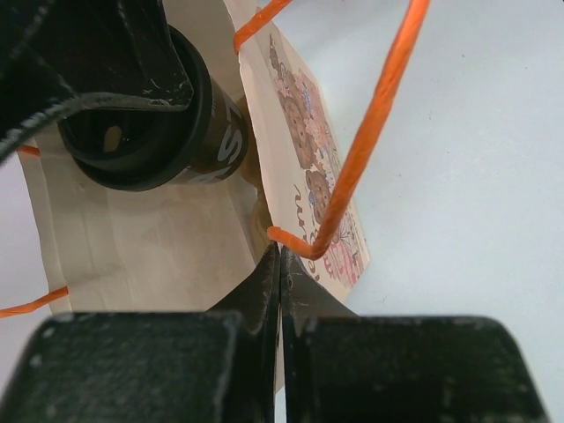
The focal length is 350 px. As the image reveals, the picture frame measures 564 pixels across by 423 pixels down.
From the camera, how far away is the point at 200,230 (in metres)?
0.31

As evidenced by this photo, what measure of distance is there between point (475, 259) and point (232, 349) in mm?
366

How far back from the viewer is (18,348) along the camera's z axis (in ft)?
1.57

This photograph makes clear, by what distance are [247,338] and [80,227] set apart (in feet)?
0.64

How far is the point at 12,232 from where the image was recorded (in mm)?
530

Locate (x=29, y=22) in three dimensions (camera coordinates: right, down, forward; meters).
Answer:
(-0.058, -0.044, 0.078)

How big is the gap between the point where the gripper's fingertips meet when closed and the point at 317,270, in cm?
5.8

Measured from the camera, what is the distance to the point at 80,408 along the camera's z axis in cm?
3.0

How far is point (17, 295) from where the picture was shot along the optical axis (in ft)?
1.64

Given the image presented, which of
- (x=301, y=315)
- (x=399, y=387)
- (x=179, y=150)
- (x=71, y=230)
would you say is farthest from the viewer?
(x=71, y=230)

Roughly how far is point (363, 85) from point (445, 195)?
0.15 metres

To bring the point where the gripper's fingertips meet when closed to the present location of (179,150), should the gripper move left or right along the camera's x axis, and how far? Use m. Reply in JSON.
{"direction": "left", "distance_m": 0.050}

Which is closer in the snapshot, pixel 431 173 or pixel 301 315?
pixel 301 315

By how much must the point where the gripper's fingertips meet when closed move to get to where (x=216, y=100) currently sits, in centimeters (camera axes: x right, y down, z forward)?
(-3.3, -7.5, 2.3)

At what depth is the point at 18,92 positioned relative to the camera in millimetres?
74

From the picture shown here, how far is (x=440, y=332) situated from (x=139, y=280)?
230mm

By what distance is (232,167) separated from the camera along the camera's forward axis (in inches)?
9.45

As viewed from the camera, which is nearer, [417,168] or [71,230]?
[71,230]

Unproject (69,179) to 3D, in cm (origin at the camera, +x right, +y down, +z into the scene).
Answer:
(-12.5, -2.0, 19.7)

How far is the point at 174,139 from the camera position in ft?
0.54

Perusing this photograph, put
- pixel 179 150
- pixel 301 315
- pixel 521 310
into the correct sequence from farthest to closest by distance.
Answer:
pixel 521 310, pixel 179 150, pixel 301 315

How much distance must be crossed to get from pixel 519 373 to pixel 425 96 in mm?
367

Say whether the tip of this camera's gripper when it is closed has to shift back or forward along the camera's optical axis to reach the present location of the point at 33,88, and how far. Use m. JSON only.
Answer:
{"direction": "back", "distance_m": 0.073}

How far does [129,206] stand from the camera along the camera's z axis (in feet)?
0.79

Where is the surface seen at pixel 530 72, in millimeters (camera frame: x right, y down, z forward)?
(227, -131, 315)

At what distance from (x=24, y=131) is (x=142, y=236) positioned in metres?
0.18
